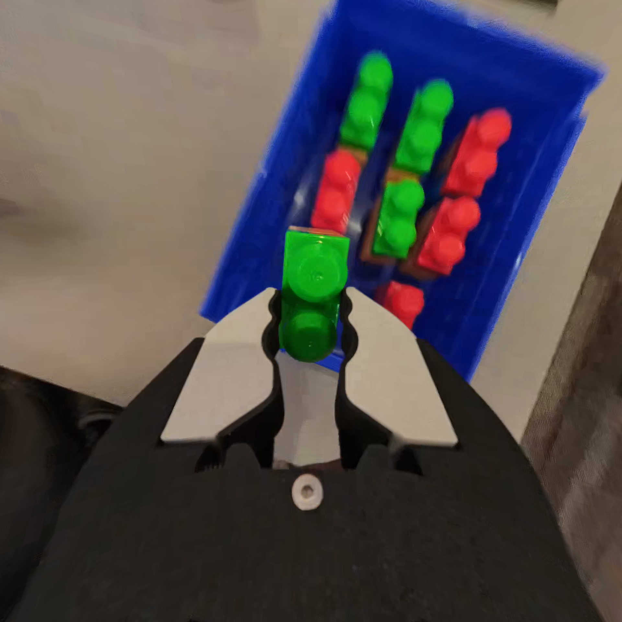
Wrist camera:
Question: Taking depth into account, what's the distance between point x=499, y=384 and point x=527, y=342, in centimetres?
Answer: 5.8 centimetres.

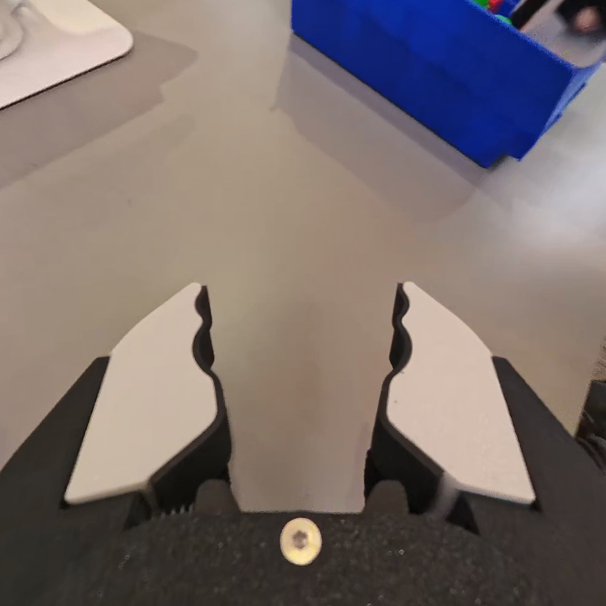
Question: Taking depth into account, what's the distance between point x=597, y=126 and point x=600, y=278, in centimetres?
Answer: 23.4 centimetres.

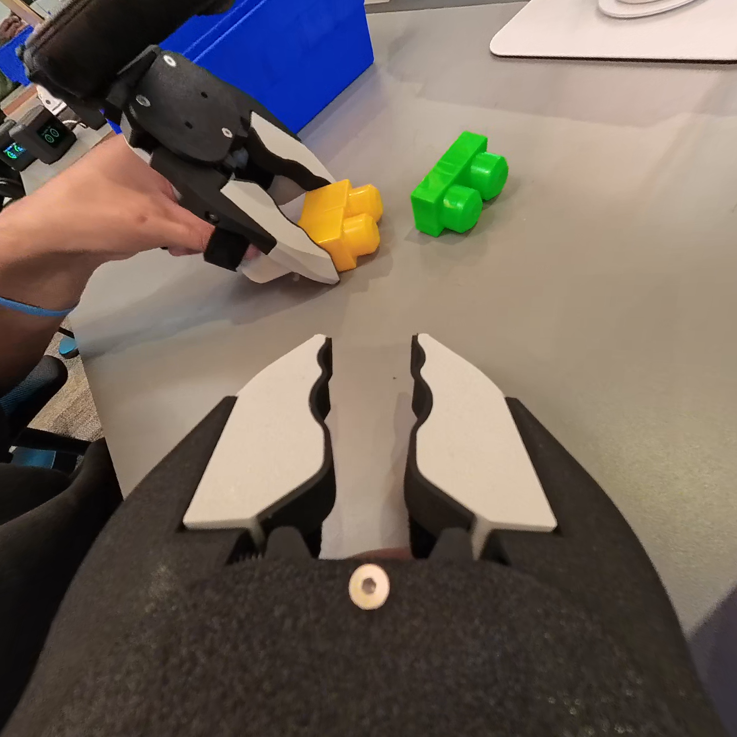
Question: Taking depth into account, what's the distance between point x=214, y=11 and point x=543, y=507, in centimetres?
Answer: 21.8 centimetres.

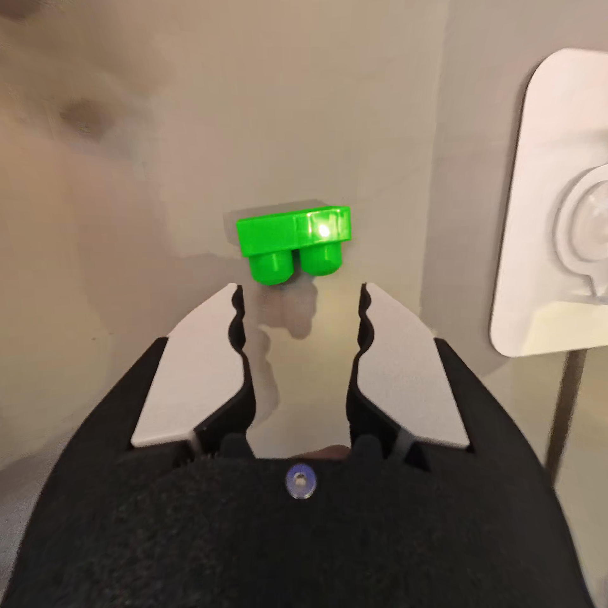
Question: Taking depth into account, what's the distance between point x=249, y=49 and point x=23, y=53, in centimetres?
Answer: 11.2 centimetres.

